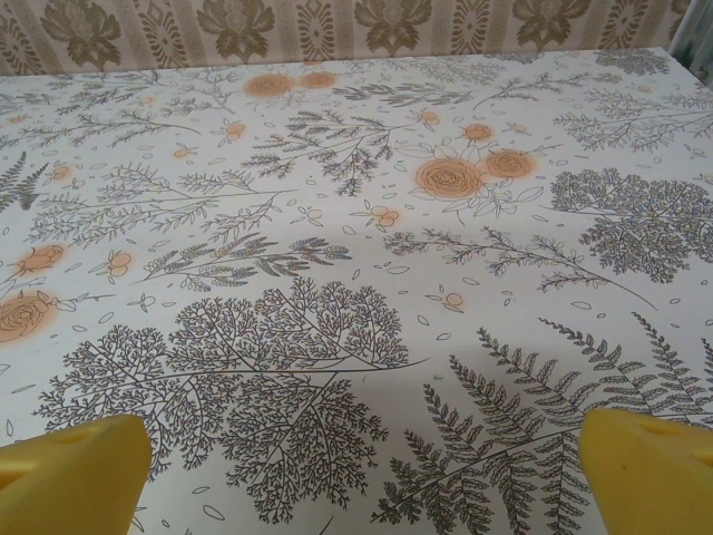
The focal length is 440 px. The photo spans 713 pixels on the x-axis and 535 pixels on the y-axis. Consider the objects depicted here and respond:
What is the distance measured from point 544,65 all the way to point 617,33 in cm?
11.0

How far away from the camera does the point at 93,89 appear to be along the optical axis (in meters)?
0.363

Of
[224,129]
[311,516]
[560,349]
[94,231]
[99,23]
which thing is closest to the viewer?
[311,516]

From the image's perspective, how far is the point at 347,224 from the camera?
244 millimetres

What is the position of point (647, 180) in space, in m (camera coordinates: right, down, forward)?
(0.174, -0.053, 0.261)

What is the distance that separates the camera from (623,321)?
0.196 m

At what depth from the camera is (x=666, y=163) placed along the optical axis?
27.0 centimetres

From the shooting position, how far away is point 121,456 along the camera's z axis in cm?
8.4

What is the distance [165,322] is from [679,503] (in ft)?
0.648

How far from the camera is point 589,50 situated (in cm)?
37.9

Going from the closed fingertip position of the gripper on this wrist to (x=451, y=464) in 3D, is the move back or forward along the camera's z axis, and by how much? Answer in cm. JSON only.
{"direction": "forward", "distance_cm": 6.5}

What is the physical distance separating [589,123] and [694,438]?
0.929 ft

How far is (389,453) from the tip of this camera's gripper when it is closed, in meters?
0.077

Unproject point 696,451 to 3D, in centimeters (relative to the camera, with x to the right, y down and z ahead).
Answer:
(5.5, 3.0, 7.1)

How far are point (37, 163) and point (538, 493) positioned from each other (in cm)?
35.2

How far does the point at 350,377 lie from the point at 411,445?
37 mm

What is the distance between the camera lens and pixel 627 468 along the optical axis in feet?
0.259

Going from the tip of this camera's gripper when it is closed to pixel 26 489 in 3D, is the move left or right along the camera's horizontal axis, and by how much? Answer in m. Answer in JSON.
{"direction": "left", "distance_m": 0.050}

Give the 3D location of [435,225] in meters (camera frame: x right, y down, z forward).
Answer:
(0.042, -0.023, 0.241)

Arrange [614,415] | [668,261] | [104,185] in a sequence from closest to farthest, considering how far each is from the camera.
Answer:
[614,415], [668,261], [104,185]

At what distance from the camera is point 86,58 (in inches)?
16.24

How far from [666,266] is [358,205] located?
6.45 inches

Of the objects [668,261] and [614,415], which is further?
[668,261]

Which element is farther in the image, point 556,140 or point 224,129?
point 224,129

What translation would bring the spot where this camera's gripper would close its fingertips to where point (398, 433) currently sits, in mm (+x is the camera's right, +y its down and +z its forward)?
(14, 28, 74)

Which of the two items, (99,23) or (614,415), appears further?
(99,23)

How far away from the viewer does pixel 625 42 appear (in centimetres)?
41.2
